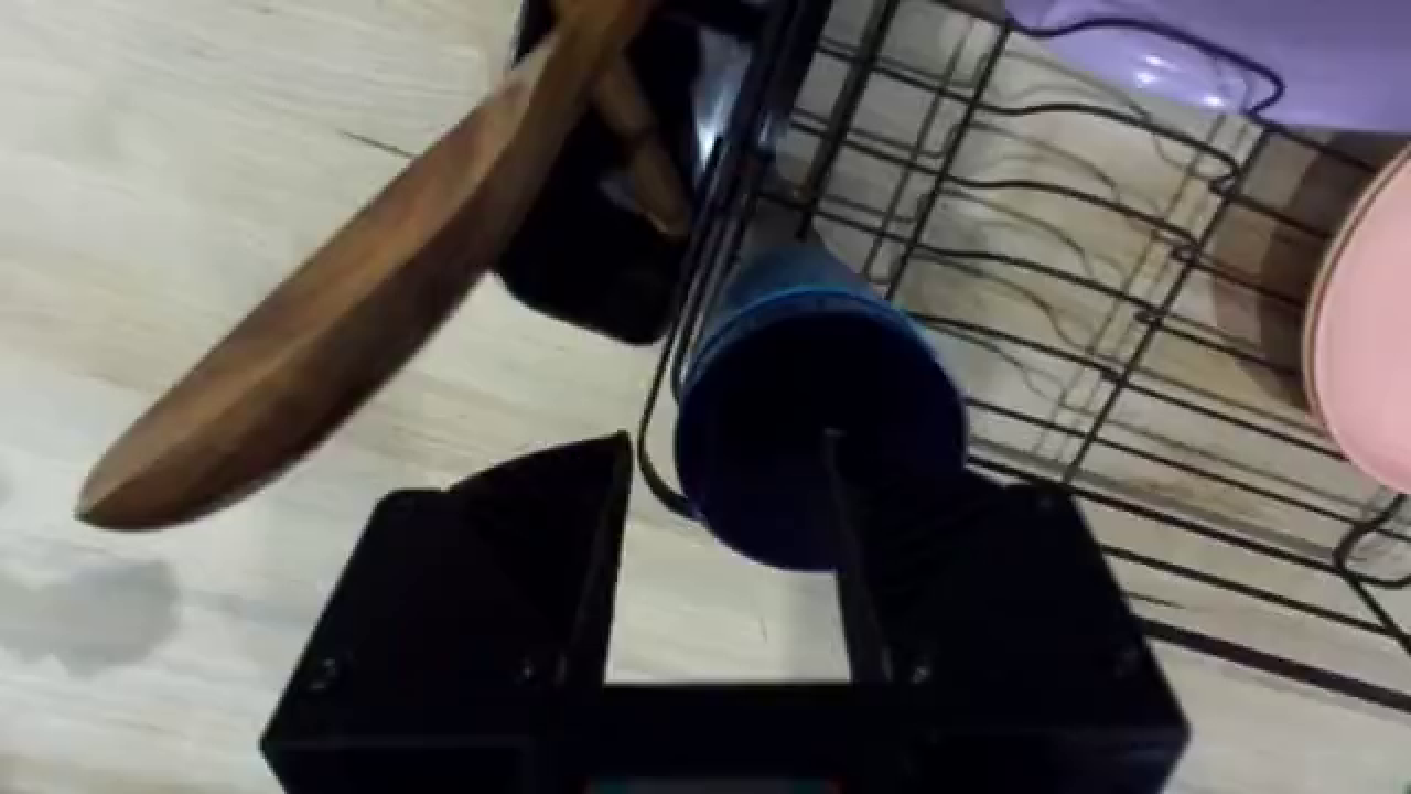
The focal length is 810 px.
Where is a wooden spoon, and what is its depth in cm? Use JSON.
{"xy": [345, 320], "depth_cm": 10.0}
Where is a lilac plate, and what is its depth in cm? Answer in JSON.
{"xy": [1326, 43], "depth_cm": 26.1}
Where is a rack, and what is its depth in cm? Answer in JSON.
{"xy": [962, 106], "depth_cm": 30.8}
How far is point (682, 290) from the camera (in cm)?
20.7
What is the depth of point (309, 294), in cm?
12.0
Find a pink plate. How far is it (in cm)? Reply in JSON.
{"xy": [1359, 316], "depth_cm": 31.7}
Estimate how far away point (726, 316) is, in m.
0.232
